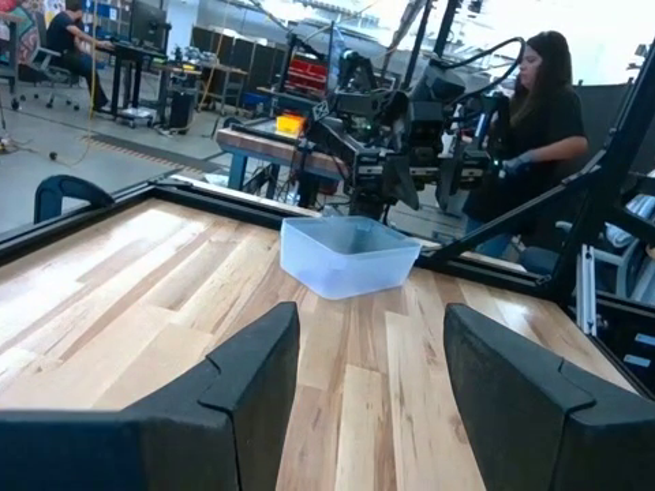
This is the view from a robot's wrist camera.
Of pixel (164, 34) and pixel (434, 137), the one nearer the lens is pixel (434, 137).
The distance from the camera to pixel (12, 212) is 268.2 cm.
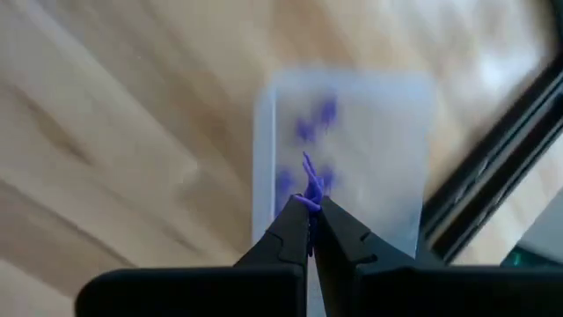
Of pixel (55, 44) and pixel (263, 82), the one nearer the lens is pixel (55, 44).
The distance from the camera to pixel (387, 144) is 29.4 cm.
